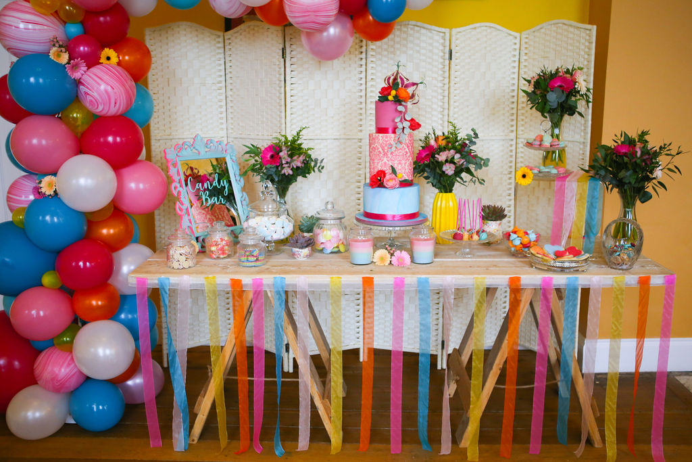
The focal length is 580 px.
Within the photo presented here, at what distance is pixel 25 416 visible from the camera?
2.71 metres

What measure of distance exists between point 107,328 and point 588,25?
300 cm

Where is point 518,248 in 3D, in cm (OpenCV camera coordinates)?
(82, 8, 275)

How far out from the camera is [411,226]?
2740 millimetres

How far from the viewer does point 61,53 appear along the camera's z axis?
2539 mm

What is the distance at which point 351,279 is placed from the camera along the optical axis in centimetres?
250

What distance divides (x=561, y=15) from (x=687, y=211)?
1.38 metres

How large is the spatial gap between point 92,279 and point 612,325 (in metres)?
2.35

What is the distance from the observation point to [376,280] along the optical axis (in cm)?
249

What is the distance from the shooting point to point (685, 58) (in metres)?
3.13

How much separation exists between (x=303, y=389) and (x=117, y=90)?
158cm

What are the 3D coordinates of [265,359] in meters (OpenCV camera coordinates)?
(-0.52, 0.83, 3.71)

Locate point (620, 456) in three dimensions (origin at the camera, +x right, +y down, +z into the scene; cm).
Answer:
(127, 105, 267)

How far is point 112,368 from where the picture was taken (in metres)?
2.67

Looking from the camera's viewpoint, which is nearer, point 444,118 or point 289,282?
point 289,282

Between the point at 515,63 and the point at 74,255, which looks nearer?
the point at 74,255

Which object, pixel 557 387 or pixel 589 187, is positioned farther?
pixel 557 387

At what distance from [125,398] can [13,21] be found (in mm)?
1869

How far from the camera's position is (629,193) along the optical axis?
2.59m

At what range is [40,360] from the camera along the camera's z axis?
2752 millimetres

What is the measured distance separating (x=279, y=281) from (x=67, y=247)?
101 centimetres
